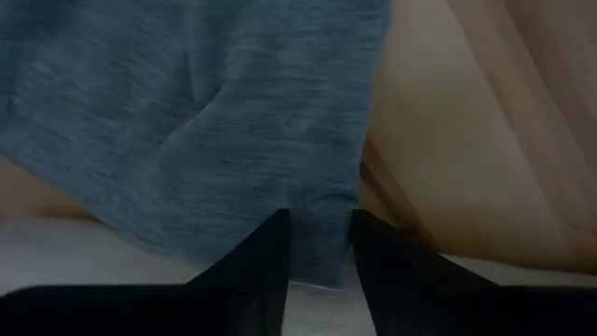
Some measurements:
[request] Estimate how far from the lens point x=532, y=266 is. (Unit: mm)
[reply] 121 mm.
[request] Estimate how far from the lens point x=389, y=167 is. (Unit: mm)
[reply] 112 mm.
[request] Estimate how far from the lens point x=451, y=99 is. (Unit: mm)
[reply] 100 mm.
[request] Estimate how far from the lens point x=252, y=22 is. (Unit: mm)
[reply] 100 mm.
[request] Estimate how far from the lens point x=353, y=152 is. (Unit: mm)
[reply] 109 mm.
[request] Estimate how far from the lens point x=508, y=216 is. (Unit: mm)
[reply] 114 mm.
